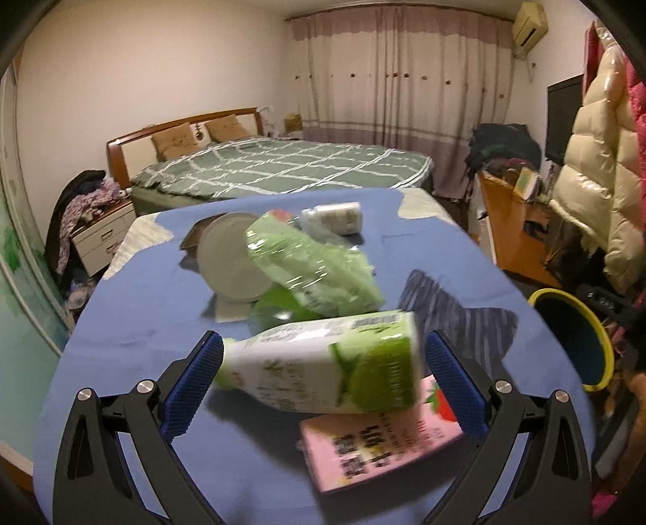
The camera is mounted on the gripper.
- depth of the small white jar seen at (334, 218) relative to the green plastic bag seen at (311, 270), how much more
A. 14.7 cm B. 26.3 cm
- A
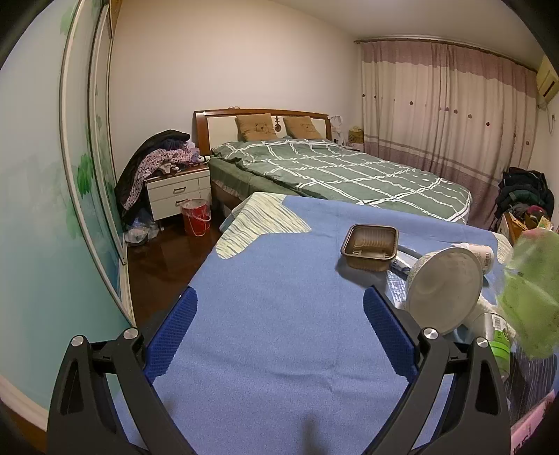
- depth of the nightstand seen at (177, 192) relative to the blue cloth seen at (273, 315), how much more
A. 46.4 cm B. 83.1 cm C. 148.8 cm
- C
